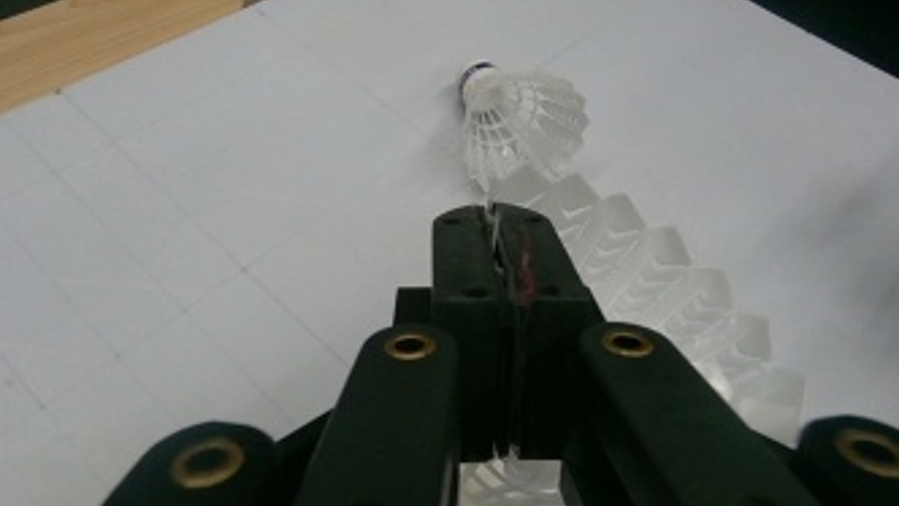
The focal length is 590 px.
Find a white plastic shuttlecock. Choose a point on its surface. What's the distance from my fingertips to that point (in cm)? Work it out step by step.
Where the fingertips would meet: at (481, 267), depth ≈ 10.8 cm
White plastic shuttlecock: at (523, 117), depth ≈ 30.6 cm
Ahead = object depth − fingertip depth = 30.6 − 10.8 = 19.8 cm
Right of the fingertips ≈ 3.1 cm
Down from the fingertips ≈ -8.7 cm
Straight-line distance = √(ahead² + right² + down²) = √(19.8² + 3.1² + (-8.7)²) = 21.8 cm
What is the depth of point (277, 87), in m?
0.318
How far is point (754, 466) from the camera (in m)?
0.058
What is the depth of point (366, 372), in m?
0.074
